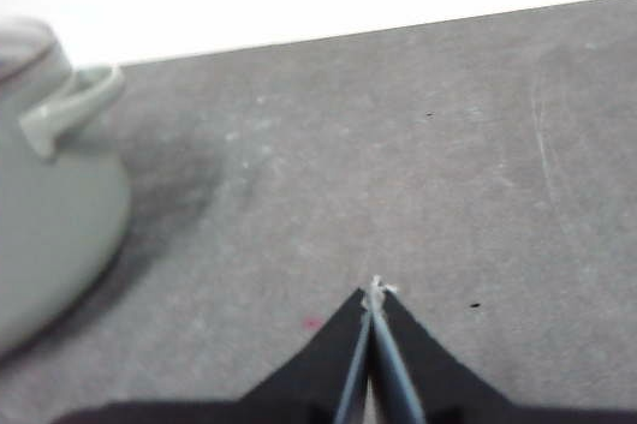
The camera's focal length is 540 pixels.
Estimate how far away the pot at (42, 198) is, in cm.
31.2
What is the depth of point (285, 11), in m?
0.707
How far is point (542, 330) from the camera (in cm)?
27.1
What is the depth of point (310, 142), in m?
0.479
